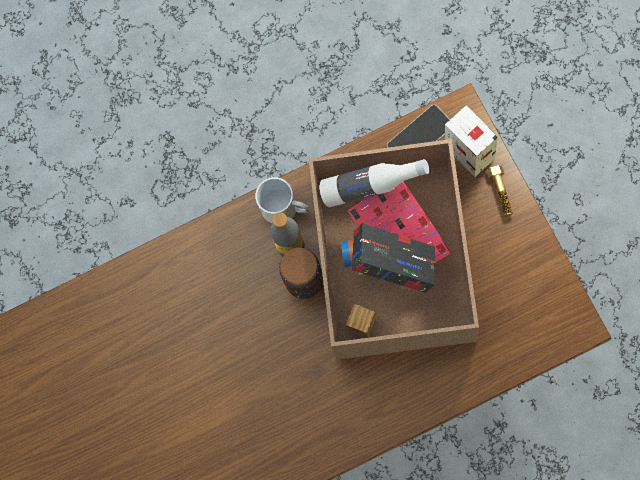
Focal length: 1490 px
(1) Tell me how far into the scene the mug at x=277, y=199 sits, measured from the camera.
[A] 326 cm
[B] 159 cm
Solution: [A]
(2) Quick one: depth of the bottle at x=285, y=233?
[A] 534 cm
[B] 306 cm
Solution: [B]
(3) From where this photo was taken, how far away is point x=402, y=271?
[A] 300 cm
[B] 172 cm
Solution: [A]
